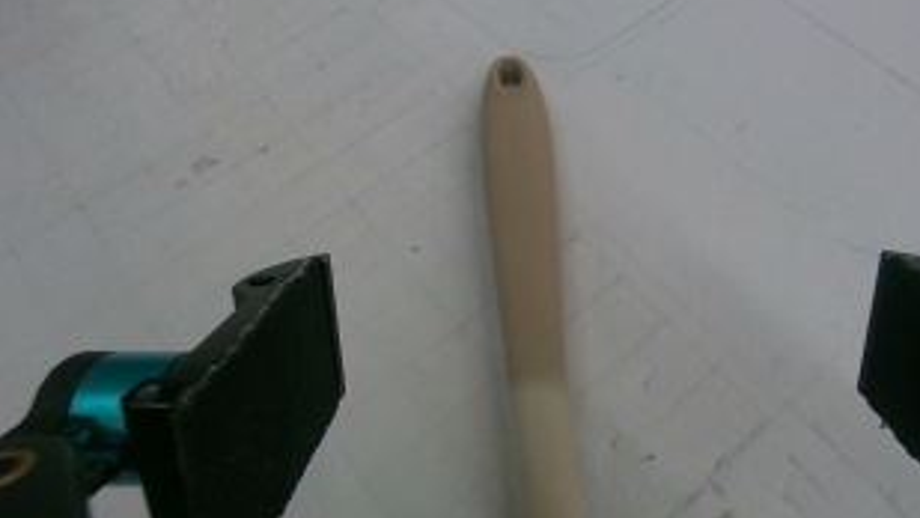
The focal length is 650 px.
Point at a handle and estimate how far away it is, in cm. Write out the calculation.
Location: (537, 296)
Endpoints: (504, 340), (563, 336)
Size in pixels = √((563 − 504)² + (340 − 336)²) = 59 px
Actual size ≈ 1.6 cm
Depth = focal length × actual size / size in pixels = 650 × 1.6 / 59 = 17.6 cm
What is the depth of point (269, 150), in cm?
21.5
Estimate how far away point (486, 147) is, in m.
0.208
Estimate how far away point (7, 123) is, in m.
0.226
